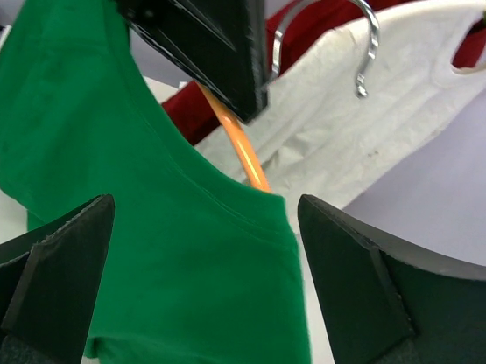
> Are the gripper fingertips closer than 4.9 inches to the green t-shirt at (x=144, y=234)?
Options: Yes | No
Yes
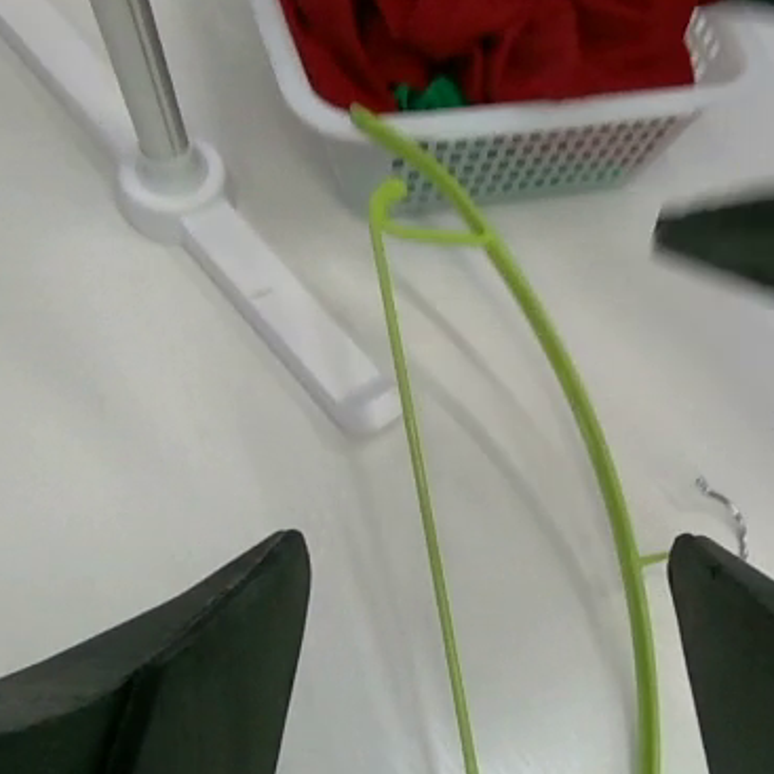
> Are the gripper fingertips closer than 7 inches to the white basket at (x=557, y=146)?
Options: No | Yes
No
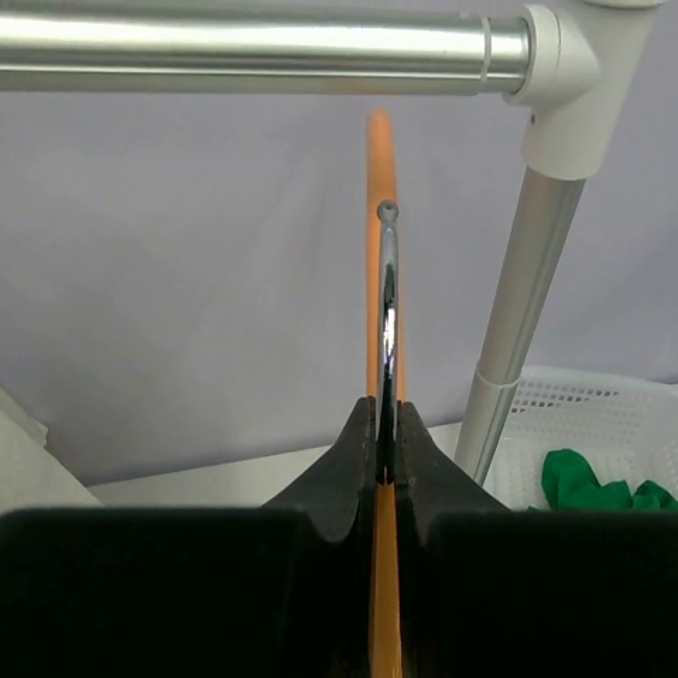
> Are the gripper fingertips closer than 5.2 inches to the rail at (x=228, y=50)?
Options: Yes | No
Yes
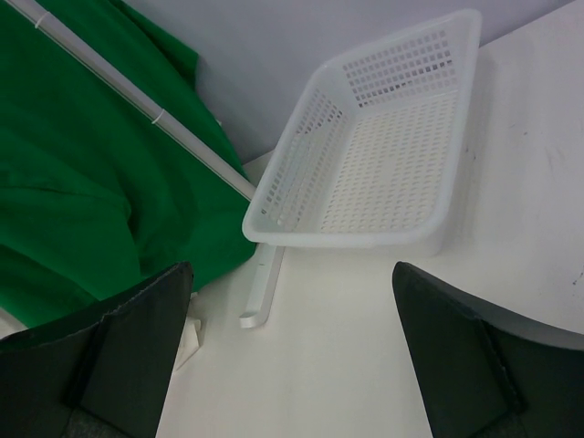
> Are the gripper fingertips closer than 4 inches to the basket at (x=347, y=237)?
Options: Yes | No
No
